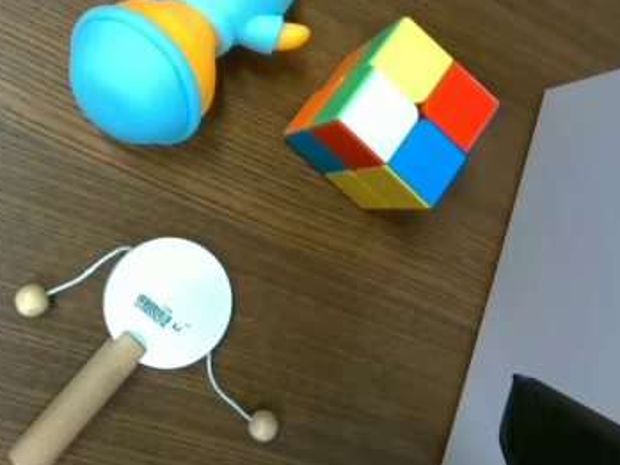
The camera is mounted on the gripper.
If a waterline drawn on the image rose steadily from its bottom edge, which of the colour cube at pixel column 384, row 130 or the white disc rattle would it reach last? The colour cube
Which way should the gripper move sideways to back away from the colour cube at pixel column 384, row 130, left or right, from the camera's view? Left
If this photo were flipped left to right, would the colour cube at pixel column 384, row 130 appear to the right or left of the white disc rattle? Left
Sharing only one half of the picture, left or right, which half would mostly show the white disc rattle? Left
